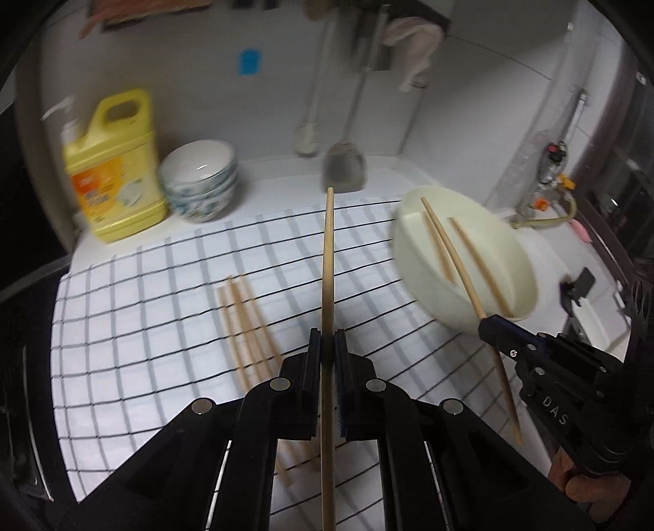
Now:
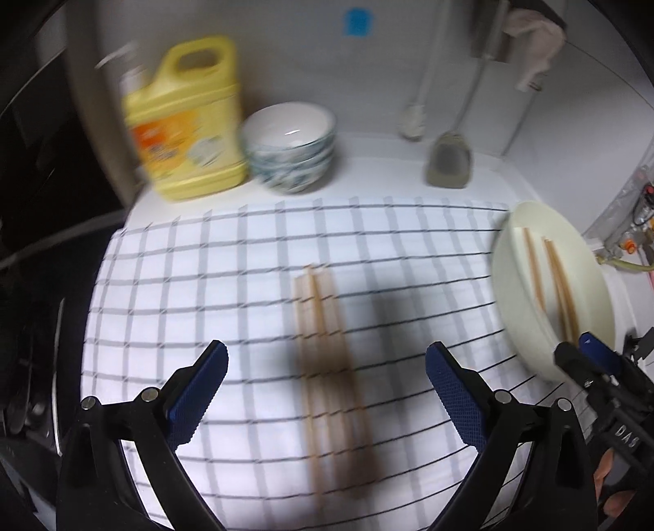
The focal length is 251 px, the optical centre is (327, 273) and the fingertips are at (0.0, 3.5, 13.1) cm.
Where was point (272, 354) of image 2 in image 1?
[209, 355]
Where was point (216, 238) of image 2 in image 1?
[149, 268]
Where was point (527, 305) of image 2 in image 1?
[432, 278]
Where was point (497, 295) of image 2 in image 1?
[402, 273]
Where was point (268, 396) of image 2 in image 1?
[213, 390]
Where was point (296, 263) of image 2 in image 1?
[217, 277]
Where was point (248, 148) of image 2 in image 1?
[166, 186]
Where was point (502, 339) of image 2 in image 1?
[417, 308]
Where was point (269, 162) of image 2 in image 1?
[184, 195]
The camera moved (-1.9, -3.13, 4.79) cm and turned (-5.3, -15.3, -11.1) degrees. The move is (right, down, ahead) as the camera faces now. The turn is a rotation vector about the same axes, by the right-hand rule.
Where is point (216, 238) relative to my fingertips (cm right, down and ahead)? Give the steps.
Same point in image 1: (149, 268)
Lens distortion: too large to triangulate
Depth ≈ 27.8 cm
Right of the camera ≈ -13.2 cm
Down from the camera ≈ -4.1 cm
From the fingertips = (right, down, depth) − fingertips = (-13.2, -4.1, 27.8) − (0.0, 3.5, 13.1) = (-13.2, -7.6, 14.7) cm
Between the fingers? no
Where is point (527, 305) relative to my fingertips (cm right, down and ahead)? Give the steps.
Same point in image 1: (432, 278)
Lens distortion: too large to triangulate
Depth ≈ 20.2 cm
Right of the camera ≈ 21.3 cm
Down from the camera ≈ 3.4 cm
From the fingertips = (right, down, depth) − fingertips = (21.3, 3.4, 20.2) − (0.0, 3.5, 13.1) = (21.3, -0.1, 7.1) cm
Between the fingers? no
